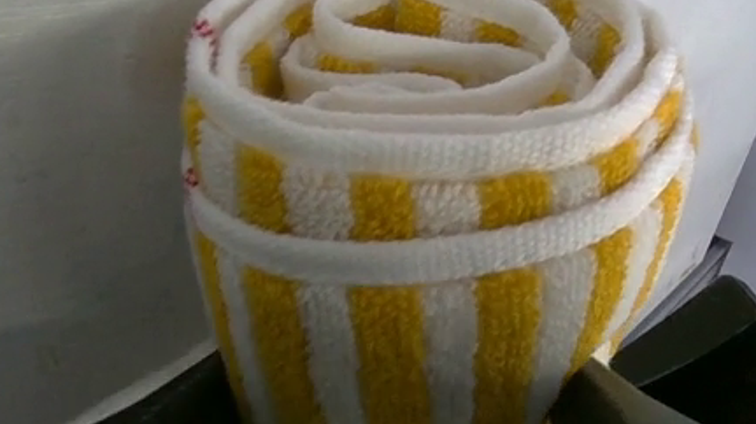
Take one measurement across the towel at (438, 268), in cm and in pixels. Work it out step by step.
Physical span ≈ 7.5 cm
Edge pixels: (213, 325), (679, 209)
Span in pixels = sqrt((679 - 213)^2 + (325 - 209)^2) = 480 px
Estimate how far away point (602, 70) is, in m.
0.113
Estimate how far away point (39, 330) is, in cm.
12.0
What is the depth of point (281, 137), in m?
0.087
